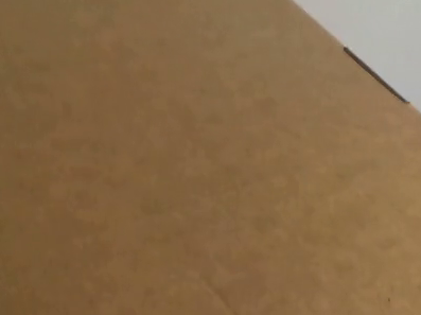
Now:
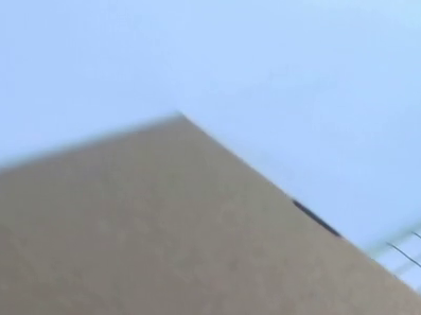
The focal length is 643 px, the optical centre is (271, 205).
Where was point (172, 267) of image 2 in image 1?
[180, 93]
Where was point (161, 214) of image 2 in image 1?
[166, 23]
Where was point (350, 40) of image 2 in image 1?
out of view
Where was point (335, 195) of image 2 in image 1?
hidden
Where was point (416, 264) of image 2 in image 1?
hidden
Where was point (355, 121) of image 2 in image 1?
out of view
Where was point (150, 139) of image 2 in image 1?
out of view
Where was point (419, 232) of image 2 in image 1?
hidden
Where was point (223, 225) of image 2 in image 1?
[251, 55]
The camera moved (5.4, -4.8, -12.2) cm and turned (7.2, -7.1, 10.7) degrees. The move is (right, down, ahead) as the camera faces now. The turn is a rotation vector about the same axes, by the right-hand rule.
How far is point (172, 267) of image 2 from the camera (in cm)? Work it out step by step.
Same point in image 1: (180, 93)
Lens distortion: small
Corrected for the turn = (180, 93) rotated by (-7.2, 7.1, -10.7) degrees = (249, 186)
Shift in y = 186 - 267 = -81 px
Pixels from centre = 186 - 205 = -19 px
Depth = (focal length * move down - pixels from centre * move ahead) / shift = (643 * (-4.8) - (-19) * (-12.2)) / (-81) = (-3086.4 - 231.8) / (-81) = -3318.2 / (-81) = 41.0 cm
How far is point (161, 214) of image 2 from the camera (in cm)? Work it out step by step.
Same point in image 1: (166, 23)
Lens distortion: small
Corrected for the turn = (166, 23) rotated by (-7.2, 7.1, -10.7) degrees = (225, 124)
Shift in y = 124 - 214 = -90 px
Pixels from centre = 124 - 205 = -81 px
Depth = (focal length * move down - pixels from centre * move ahead) / shift = (643 * (-4.8) - (-81) * (-12.2)) / (-90) = (-3086.4 - 988.2) / (-90) = -4074.6 / (-90) = 45.3 cm
